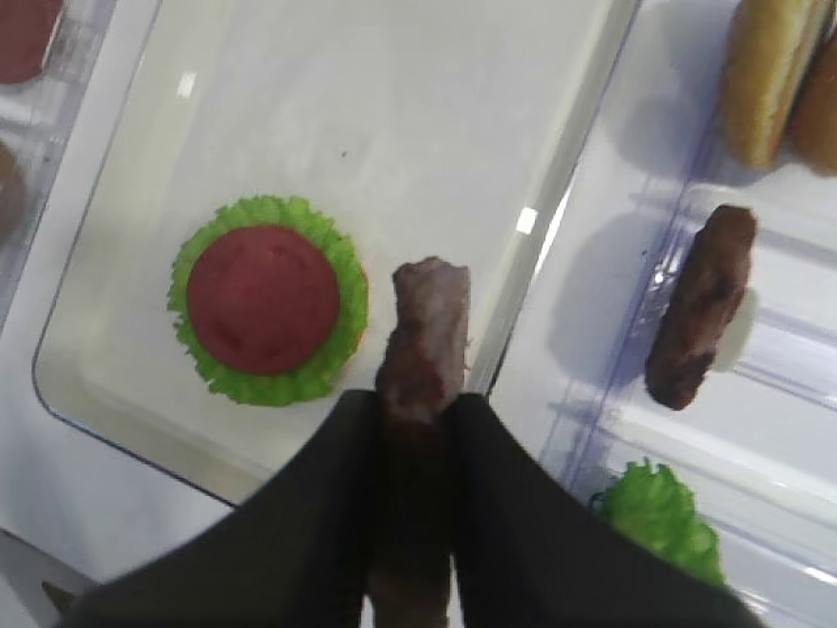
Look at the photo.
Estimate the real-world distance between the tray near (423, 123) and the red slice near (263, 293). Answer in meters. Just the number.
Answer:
0.13
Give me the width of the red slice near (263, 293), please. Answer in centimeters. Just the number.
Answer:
8
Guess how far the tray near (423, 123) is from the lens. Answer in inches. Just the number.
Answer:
14
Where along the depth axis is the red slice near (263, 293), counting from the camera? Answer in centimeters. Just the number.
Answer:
34
